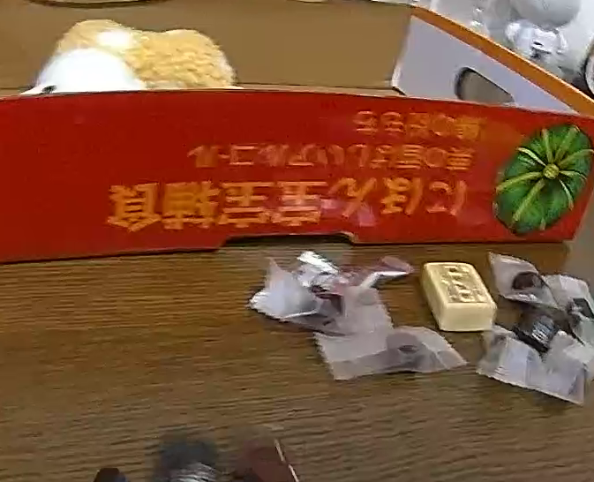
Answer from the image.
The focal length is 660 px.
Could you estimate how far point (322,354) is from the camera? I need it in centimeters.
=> 22.7 centimeters.
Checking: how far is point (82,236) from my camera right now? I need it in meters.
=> 0.248 meters.
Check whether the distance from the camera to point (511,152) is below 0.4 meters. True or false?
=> True.
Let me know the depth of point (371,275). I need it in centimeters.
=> 26.6 centimeters.
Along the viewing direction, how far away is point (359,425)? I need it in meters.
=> 0.202 meters.
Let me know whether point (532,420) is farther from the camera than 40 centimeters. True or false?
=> False.
